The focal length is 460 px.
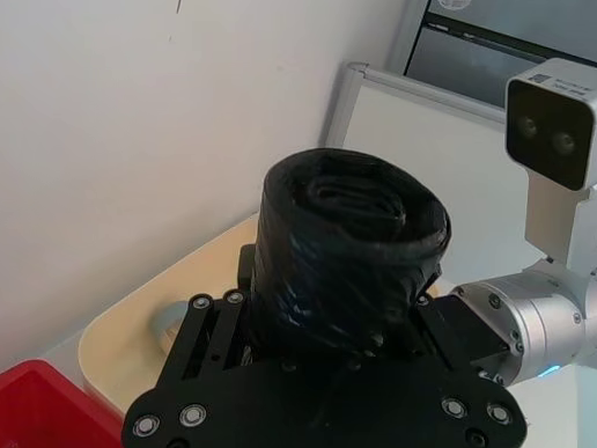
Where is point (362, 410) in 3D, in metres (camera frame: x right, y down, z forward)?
(0.015, 0.044, 0.108)

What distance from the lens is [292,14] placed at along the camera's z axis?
585 millimetres

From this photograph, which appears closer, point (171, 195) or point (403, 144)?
point (171, 195)

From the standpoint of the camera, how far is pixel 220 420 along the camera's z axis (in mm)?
105

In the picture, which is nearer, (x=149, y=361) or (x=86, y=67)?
(x=86, y=67)

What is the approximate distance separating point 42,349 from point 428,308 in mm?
412

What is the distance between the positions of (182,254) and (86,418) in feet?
0.93

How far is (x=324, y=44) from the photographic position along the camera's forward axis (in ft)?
2.36

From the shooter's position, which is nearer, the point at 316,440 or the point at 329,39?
the point at 316,440

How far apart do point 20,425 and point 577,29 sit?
1.16 m

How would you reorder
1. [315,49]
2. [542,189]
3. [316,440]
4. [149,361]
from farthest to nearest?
[315,49]
[149,361]
[542,189]
[316,440]

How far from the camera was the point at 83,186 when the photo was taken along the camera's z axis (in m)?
0.40

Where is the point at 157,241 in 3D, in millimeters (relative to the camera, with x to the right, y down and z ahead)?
(-165, 20, 537)

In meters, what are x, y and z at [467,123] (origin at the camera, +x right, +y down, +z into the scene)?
(0.294, -0.175, 0.782)

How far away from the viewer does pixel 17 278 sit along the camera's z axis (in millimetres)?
371

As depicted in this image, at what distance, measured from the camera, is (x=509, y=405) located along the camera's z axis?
11.0 centimetres

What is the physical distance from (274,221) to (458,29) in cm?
107.6

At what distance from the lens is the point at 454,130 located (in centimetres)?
79.4

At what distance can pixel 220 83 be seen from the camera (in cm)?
51.4

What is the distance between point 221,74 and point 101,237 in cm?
21.9

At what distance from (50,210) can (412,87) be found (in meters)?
0.62

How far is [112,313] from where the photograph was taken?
0.41 metres

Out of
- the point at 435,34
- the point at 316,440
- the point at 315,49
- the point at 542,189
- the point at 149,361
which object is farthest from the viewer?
the point at 435,34
